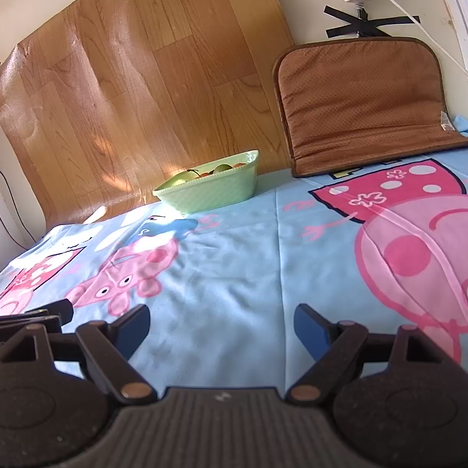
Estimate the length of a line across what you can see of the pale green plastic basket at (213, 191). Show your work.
Physical size ≈ 15.3 cm
Edges: (161, 200), (256, 173)
Size in pixels = sqrt((256 - 161)^2 + (200 - 173)^2) = 99 px
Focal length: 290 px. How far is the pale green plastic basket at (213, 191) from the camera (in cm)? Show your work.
Depth = focal length * physical size / size in pixels = 290 * 15.3 / 99 = 44.8 cm
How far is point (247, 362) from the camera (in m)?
0.165
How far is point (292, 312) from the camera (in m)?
0.190
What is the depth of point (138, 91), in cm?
52.9
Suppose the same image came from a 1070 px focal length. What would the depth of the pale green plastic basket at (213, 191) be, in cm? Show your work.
Depth = focal length * physical size / size in pixels = 1070 * 15.3 / 99 = 165.4 cm
